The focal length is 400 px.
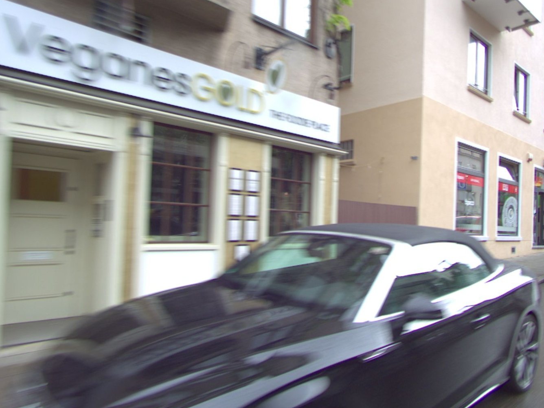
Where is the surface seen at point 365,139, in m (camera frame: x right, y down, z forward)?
(2.44, -1.63, 10.63)

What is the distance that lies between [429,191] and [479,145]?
3.04 metres

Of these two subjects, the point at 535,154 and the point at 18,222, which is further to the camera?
the point at 535,154

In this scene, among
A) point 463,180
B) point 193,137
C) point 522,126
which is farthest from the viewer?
point 522,126

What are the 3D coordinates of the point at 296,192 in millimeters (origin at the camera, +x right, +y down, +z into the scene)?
(422, -191, 6921)

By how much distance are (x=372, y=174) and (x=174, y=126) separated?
630 cm

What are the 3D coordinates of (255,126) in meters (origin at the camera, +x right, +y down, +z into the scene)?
(-0.24, -1.11, 6.09)

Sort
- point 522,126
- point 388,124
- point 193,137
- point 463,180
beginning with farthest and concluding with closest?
point 522,126 → point 463,180 → point 388,124 → point 193,137

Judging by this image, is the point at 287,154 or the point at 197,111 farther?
the point at 287,154

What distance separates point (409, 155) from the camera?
378 inches

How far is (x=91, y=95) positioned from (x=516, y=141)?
1303cm

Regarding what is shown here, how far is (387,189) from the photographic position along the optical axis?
10.0m

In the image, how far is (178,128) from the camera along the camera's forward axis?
5.52 meters

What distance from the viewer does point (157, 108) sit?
4979mm

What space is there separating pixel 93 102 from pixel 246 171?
2262 mm

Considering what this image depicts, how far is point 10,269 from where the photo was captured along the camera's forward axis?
4.91m

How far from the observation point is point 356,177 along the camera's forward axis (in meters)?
10.8

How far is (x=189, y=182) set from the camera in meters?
5.60

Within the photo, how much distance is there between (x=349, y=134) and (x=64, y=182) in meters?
7.63

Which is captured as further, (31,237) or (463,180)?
(463,180)

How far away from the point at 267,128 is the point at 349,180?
17.0 ft

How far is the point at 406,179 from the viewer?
9.64 meters

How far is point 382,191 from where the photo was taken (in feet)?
33.3
